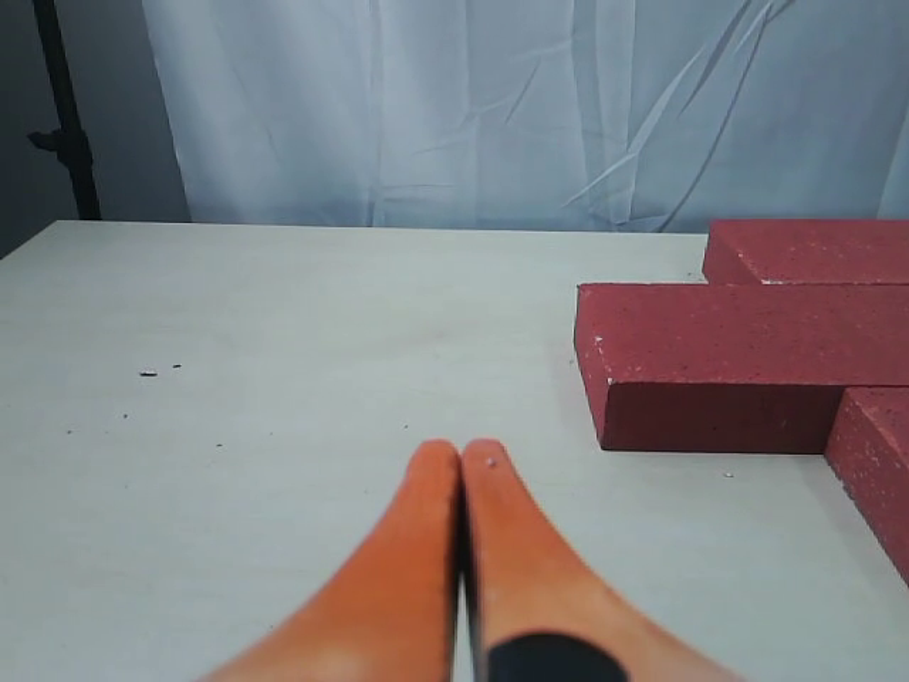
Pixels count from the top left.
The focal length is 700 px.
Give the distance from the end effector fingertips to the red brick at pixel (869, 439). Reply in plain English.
The red brick at pixel (869, 439) is 12.5 in away.
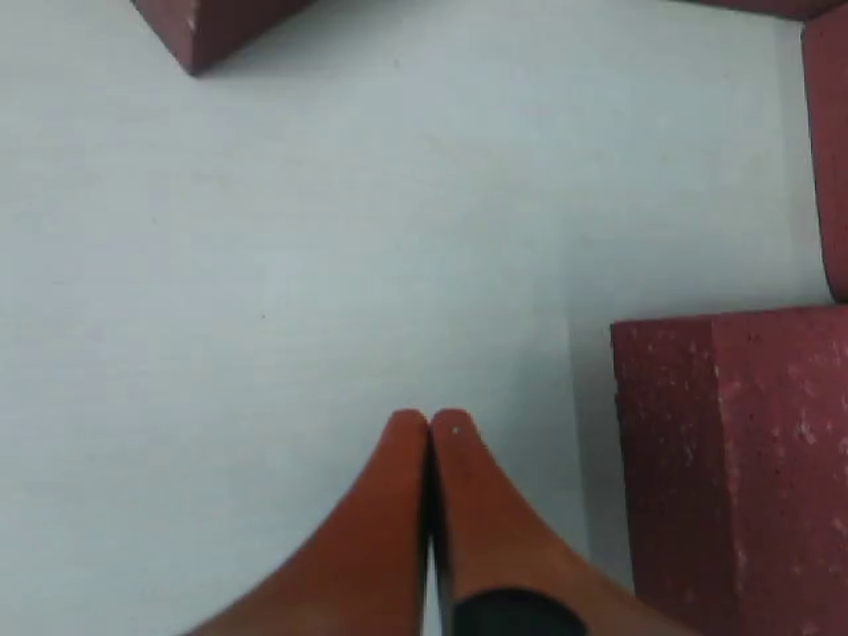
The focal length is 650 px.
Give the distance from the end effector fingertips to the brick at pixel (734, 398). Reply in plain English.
The brick at pixel (734, 398) is 4.6 in away.
